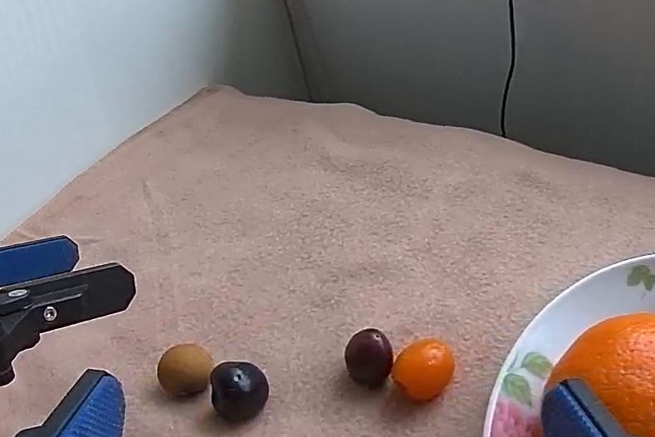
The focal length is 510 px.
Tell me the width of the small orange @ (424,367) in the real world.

2.6 cm.

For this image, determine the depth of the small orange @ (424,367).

19.9 cm.

